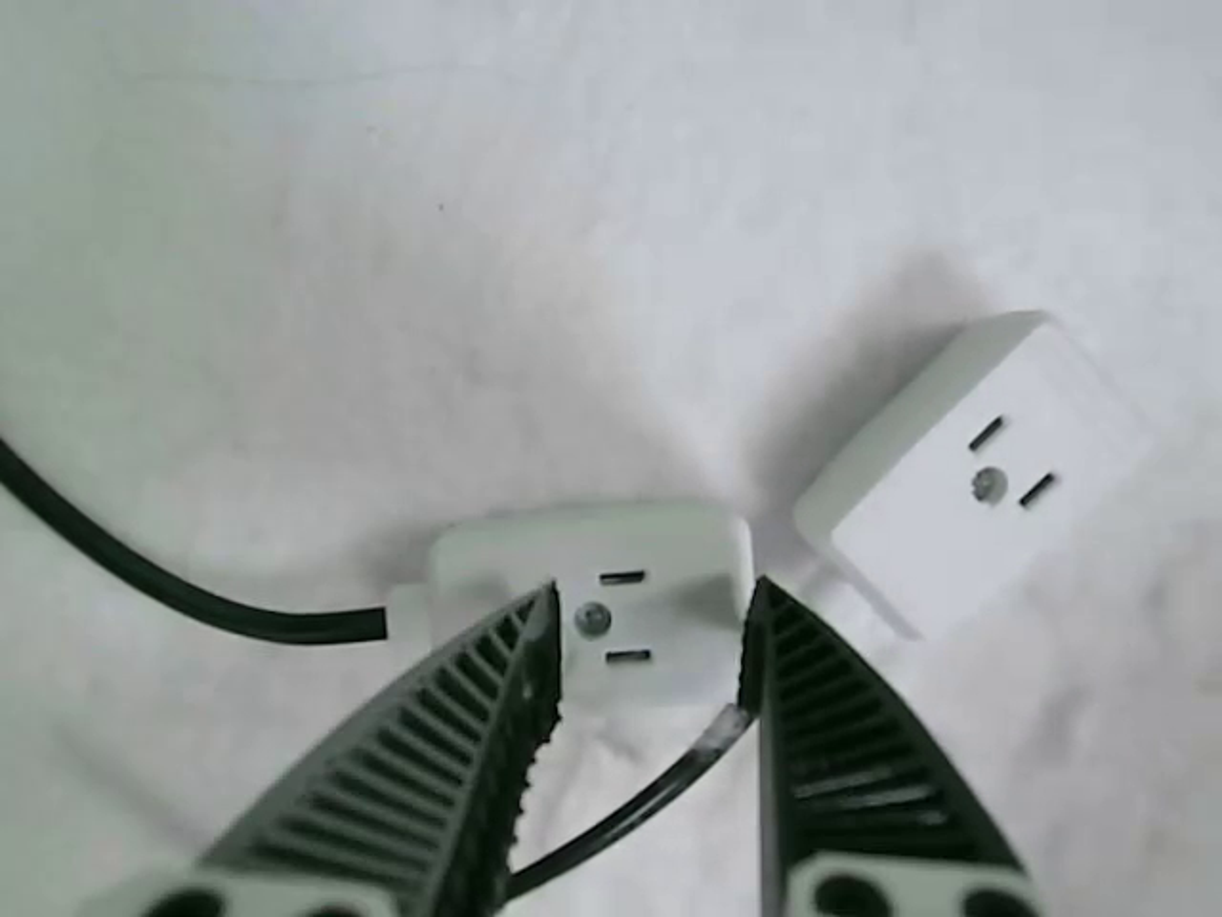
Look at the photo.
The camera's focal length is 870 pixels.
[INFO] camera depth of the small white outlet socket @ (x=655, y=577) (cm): 12.4
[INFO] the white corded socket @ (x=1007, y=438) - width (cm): 3.0
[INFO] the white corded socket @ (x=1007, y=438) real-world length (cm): 4.6
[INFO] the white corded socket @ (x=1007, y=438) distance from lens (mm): 125
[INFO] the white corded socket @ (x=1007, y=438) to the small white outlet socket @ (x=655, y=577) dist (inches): 2.1
